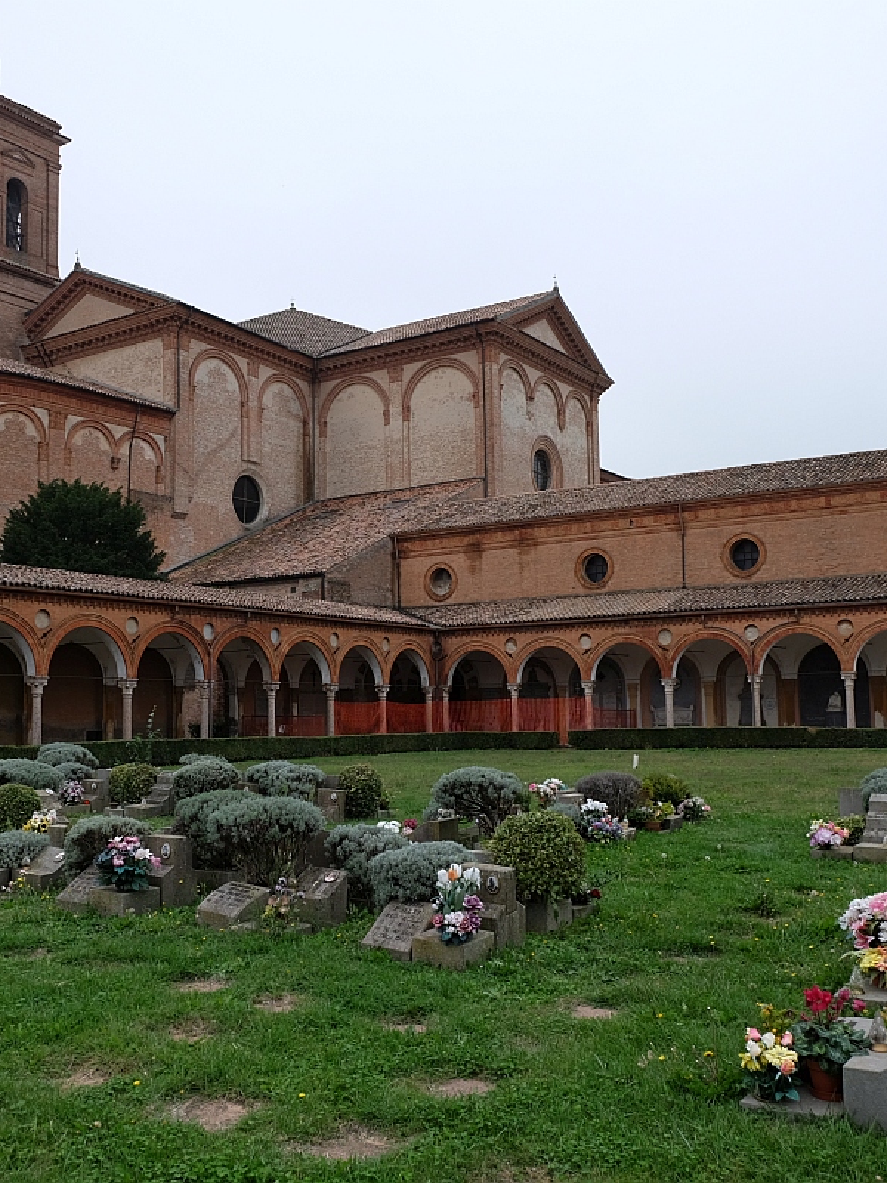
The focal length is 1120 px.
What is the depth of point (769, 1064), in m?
4.52
